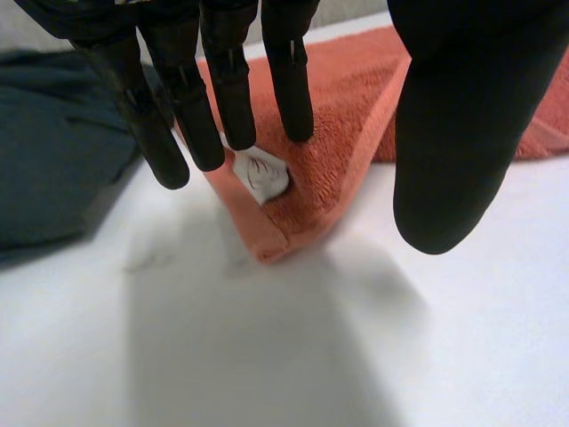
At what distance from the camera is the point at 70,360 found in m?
0.138

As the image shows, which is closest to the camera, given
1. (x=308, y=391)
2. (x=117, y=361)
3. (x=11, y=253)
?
(x=308, y=391)

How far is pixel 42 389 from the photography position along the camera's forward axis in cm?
13.2

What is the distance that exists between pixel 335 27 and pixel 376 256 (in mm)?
615

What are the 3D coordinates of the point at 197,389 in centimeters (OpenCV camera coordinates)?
(-3.0, 5.9, 11.9)

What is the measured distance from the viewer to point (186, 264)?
0.547ft

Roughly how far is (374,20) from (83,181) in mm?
601

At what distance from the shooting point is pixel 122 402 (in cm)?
12.3

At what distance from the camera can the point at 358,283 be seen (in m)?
0.141

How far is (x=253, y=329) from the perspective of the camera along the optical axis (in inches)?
5.20

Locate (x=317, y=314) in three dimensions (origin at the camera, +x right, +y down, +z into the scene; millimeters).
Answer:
(12, 37, 133)

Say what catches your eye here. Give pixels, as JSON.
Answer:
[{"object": "white label", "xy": [259, 172]}, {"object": "towel", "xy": [347, 108]}]

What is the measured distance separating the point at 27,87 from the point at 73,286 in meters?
0.187

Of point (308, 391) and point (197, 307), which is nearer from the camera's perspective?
point (308, 391)

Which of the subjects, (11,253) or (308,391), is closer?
(308,391)

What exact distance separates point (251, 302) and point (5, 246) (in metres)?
0.144

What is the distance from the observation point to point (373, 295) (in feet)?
0.445

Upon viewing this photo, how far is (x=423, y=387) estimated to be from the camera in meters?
0.110
